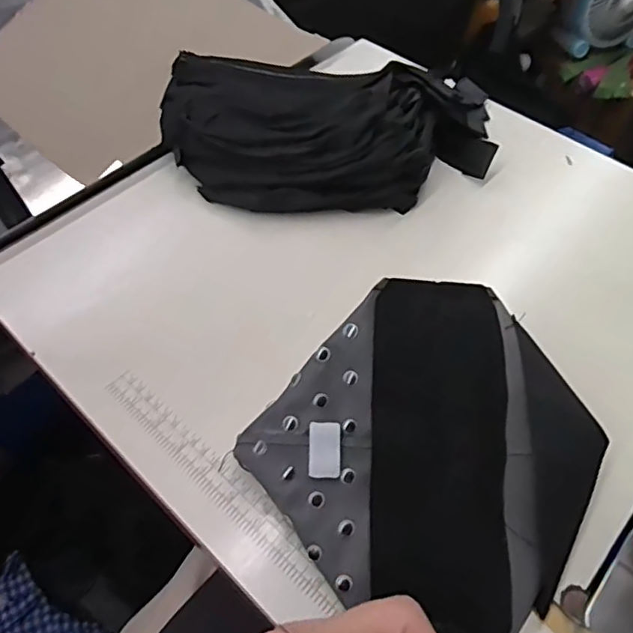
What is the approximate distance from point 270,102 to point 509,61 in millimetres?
1030

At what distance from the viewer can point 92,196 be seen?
0.54 m

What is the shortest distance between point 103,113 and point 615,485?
698 millimetres

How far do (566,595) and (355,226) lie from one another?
1.092 feet

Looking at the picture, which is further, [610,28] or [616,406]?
[610,28]

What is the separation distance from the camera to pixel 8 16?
0.71 metres

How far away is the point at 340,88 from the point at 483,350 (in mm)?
330

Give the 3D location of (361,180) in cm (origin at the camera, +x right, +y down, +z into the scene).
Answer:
(4.1, -12.5, 52.8)

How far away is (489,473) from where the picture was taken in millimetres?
356

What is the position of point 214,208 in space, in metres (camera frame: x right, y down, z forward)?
(-0.097, -0.103, 0.550)

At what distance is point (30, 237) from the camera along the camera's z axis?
1.687ft

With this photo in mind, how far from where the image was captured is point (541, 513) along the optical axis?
1.161 ft

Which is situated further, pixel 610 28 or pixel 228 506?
pixel 610 28

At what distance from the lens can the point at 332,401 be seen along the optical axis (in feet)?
1.22

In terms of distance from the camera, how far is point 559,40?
4.933ft

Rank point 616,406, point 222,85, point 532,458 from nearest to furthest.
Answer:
point 532,458 < point 616,406 < point 222,85

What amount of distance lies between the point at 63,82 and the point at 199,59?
0.23 metres

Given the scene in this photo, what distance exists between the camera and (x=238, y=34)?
0.83 meters

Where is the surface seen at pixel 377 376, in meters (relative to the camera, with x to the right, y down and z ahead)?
(0.038, 0.037, 0.363)

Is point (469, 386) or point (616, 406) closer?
point (469, 386)

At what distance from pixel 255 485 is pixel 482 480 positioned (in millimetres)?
146

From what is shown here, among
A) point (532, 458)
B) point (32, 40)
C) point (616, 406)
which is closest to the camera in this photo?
point (532, 458)

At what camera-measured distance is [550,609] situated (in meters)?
0.35
